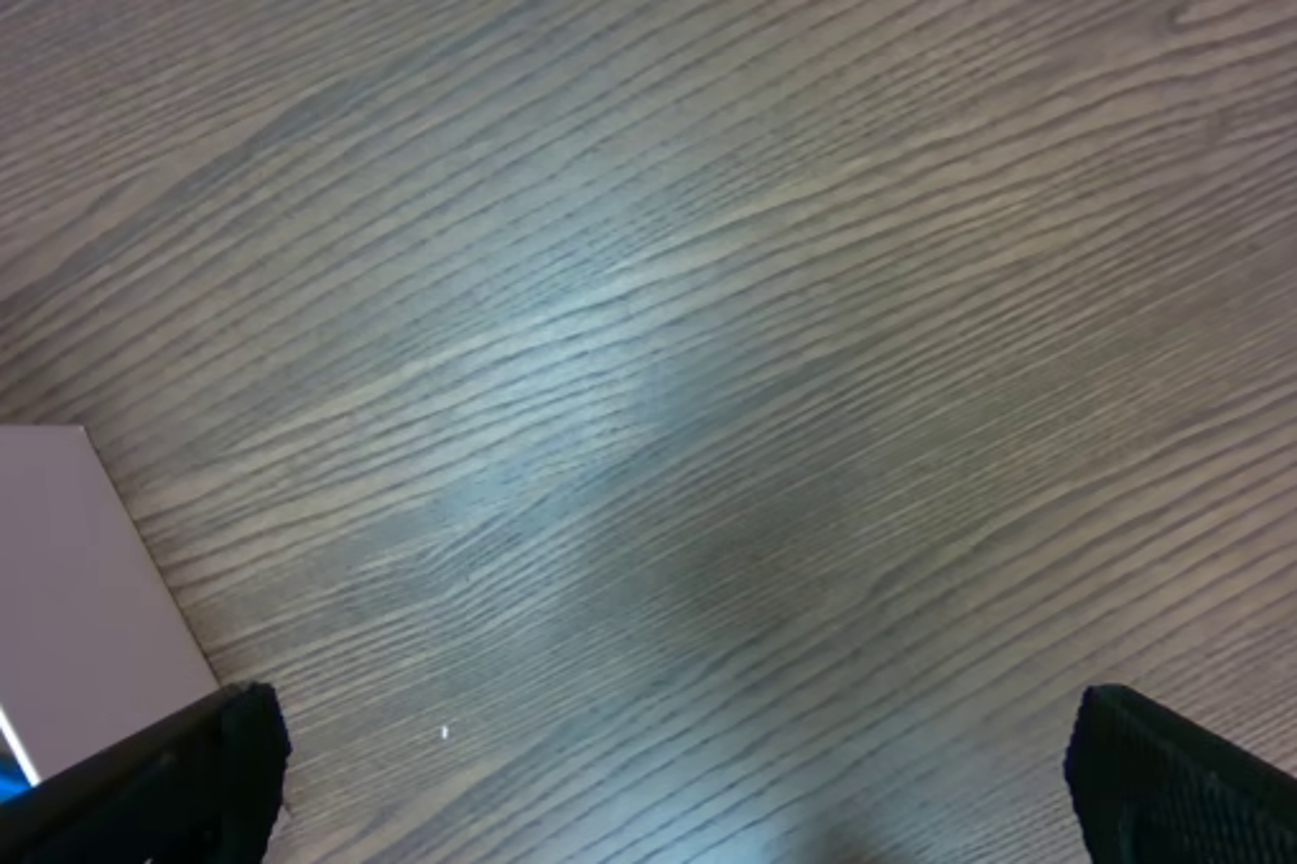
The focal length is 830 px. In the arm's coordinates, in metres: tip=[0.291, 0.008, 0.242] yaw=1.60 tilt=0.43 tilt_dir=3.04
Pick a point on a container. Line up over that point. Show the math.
Container: pixel (31, 574)
Where the gripper would land: (629, 512)
Gap right in the image ~ -0.199 m
Gap up in the image ~ -0.016 m
Image right, in the arm's axes = (cos(yaw), sin(yaw)) = (cos(1.60), sin(1.60)) = (-0.029, 1.000)
Image up, in the arm's axes = (-sin(yaw), cos(yaw)) = (-1.000, -0.029)
Move = gap right * image right + gap up * image up = -0.199 * (-0.029, 1.000) + (-0.016) * (-1.000, -0.029) = (0.022, -0.199) m
Target = tip + move = (0.291, 0.008) + (0.022, -0.199) = (0.313, -0.191) m
Length of the move = sqrt(0.022**2 + (-0.199)**2) = 0.200 m
Lined up already (within 0.02 m)? 0.200 >= 0.02, so no
